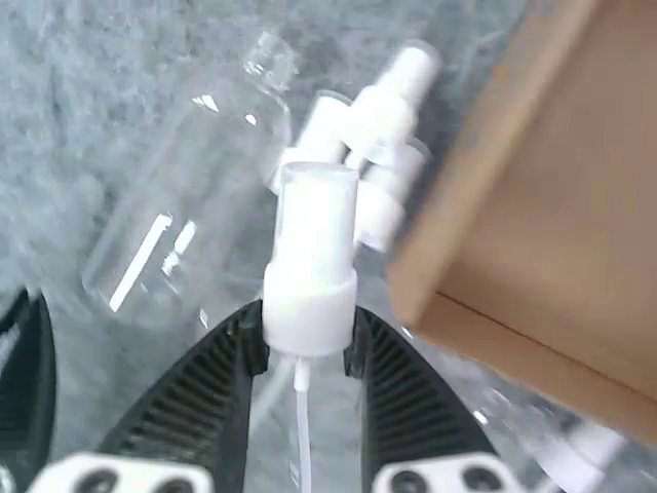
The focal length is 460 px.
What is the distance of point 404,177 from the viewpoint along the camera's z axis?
17.8 cm

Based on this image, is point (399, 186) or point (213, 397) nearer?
point (213, 397)

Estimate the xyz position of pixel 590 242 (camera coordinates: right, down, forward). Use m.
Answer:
(0.108, -0.002, 0.198)

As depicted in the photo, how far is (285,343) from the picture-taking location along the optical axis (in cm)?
12.2

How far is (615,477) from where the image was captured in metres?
0.23

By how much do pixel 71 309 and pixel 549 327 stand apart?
0.21m

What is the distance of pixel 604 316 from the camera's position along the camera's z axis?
205 mm

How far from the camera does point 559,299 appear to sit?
204 millimetres

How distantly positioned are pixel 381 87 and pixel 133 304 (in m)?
0.14

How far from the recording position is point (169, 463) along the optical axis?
0.08 m

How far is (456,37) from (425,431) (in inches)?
5.82

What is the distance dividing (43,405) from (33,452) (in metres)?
0.02

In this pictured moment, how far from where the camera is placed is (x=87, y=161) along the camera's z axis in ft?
0.63

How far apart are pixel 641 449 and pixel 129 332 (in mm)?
247

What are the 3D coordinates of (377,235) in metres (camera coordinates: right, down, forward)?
(0.015, -0.005, 0.177)

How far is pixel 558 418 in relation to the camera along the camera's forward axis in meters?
0.22

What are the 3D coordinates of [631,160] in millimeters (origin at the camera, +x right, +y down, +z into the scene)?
(119, -35, 188)

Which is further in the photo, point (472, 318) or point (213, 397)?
point (472, 318)

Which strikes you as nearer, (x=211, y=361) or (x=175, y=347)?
(x=211, y=361)

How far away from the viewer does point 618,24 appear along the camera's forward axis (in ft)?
0.57

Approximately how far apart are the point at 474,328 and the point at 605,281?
0.207ft
